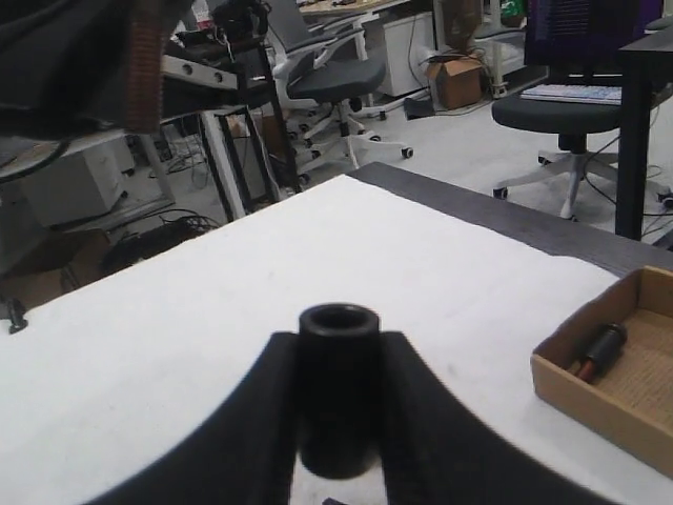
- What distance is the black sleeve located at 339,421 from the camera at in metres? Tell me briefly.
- Estimated at 0.106 meters.
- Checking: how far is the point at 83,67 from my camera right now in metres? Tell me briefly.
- Looks like 0.159 meters.
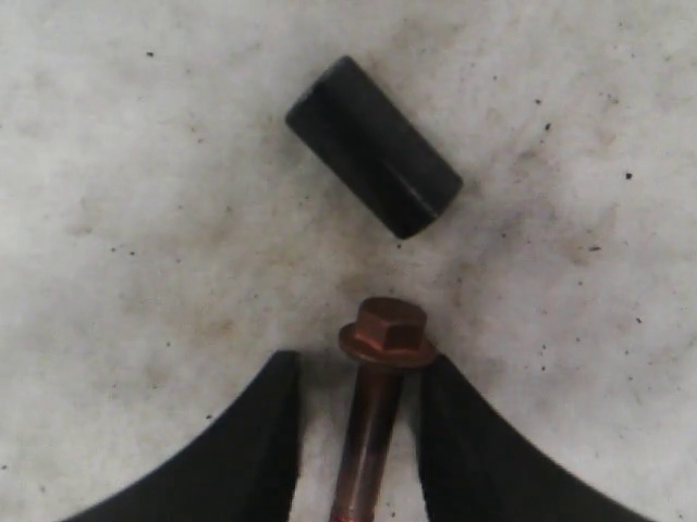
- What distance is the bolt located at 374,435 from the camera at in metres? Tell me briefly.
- Estimated at 0.113 meters.
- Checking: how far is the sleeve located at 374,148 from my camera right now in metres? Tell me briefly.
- Looks like 0.098 meters.
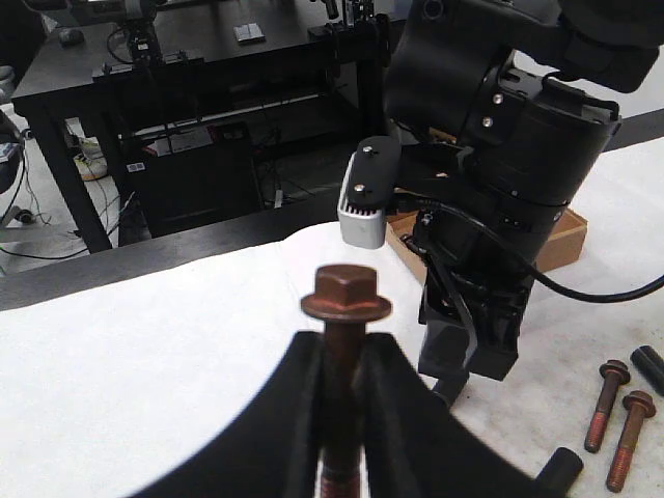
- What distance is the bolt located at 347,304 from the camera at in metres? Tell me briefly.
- Estimated at 0.105 meters.
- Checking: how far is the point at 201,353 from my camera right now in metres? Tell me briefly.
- Looks like 0.446 meters.
